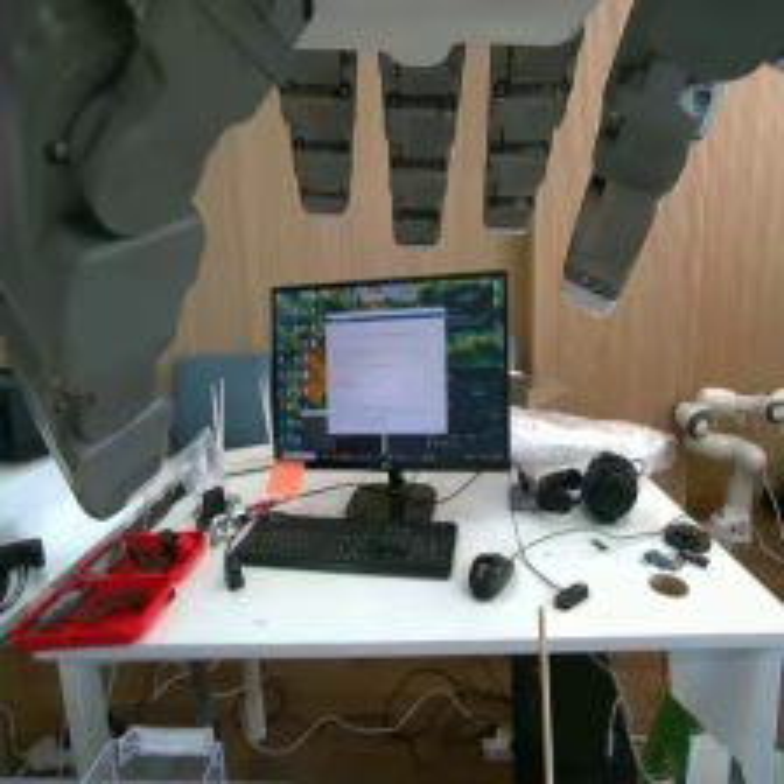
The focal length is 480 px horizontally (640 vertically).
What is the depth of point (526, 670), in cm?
100.4
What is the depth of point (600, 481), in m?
0.980
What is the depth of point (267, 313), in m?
2.700
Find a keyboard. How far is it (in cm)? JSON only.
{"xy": [274, 540], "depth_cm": 97.8}
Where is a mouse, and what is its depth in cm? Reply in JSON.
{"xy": [491, 572], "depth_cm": 80.9}
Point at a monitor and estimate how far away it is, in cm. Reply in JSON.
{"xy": [397, 376], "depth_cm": 106.2}
